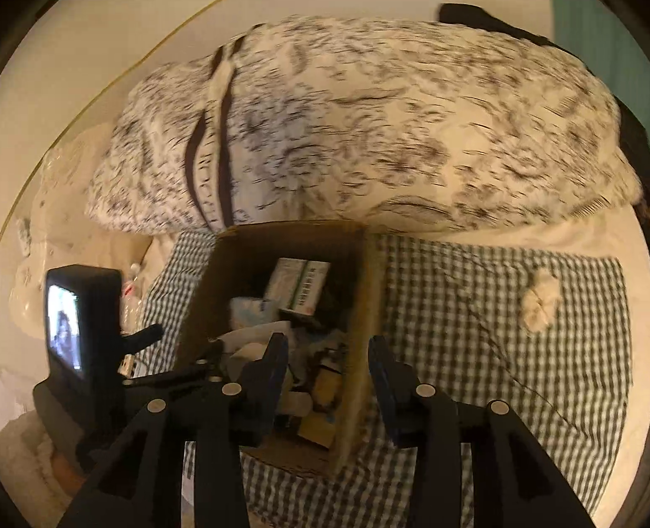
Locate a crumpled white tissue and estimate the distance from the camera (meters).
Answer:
(538,303), 0.262 meters

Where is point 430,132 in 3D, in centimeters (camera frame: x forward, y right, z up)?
(33.3, 15.9, 20.2)

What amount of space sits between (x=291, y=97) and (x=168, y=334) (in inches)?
21.65

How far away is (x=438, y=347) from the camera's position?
1.045 ft

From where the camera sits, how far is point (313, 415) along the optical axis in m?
0.30

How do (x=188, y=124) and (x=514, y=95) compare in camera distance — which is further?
(x=188, y=124)

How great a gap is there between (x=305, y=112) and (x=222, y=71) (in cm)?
33.7

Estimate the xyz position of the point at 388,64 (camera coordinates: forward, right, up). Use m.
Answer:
(0.357, 0.114, 0.369)

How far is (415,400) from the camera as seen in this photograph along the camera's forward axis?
0.236ft

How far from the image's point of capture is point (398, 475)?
243 mm

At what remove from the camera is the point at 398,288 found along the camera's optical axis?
0.38m

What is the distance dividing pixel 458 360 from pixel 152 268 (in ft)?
2.52

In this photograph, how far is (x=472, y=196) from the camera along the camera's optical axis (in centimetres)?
34.1

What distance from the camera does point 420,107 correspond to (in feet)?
1.10

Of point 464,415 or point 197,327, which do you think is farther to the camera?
point 197,327

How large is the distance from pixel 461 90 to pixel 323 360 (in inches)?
18.98

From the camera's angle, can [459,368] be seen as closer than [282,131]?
Yes

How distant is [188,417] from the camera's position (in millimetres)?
64

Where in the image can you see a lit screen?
[65, 326]
